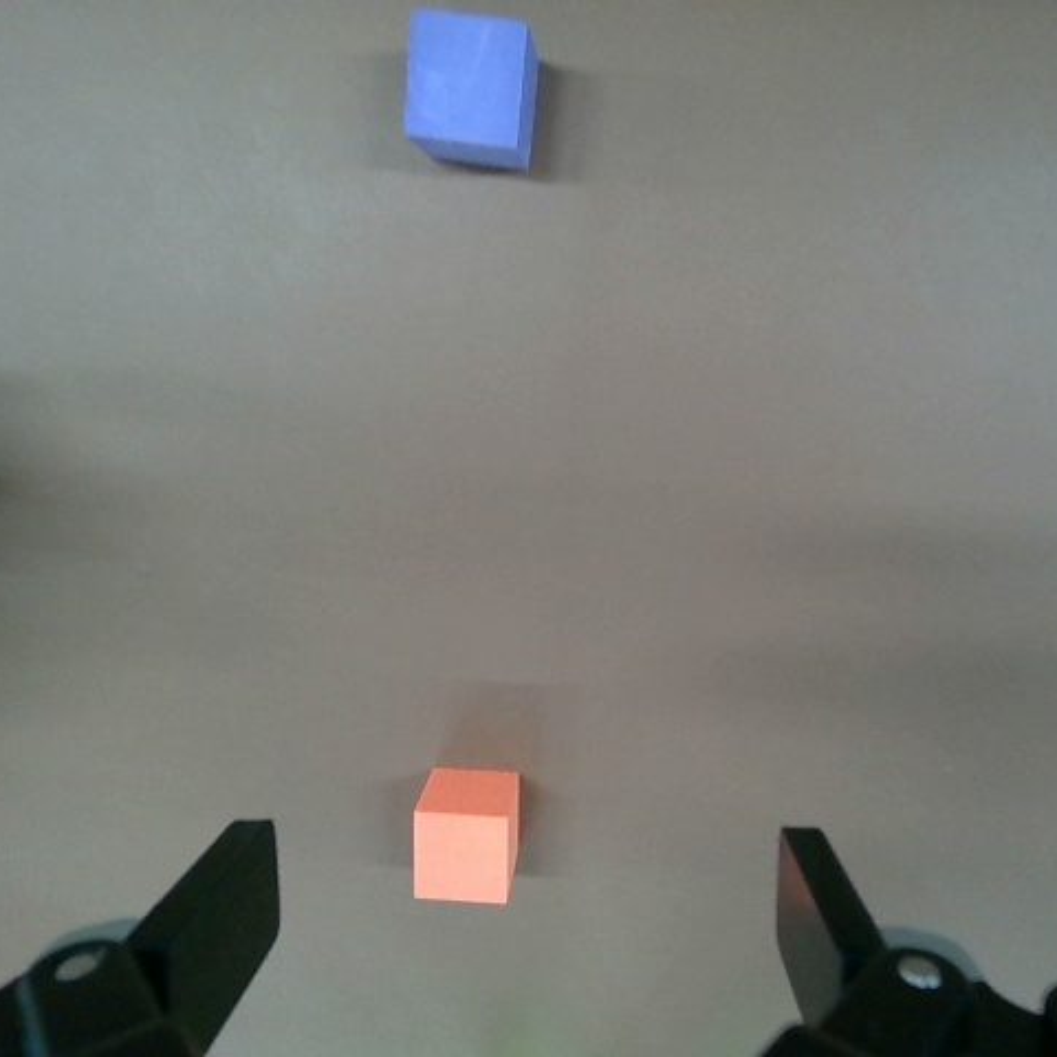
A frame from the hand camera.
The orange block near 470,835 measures 67 mm across.
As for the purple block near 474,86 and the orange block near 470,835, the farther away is the orange block.
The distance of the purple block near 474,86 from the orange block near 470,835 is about 431 mm.
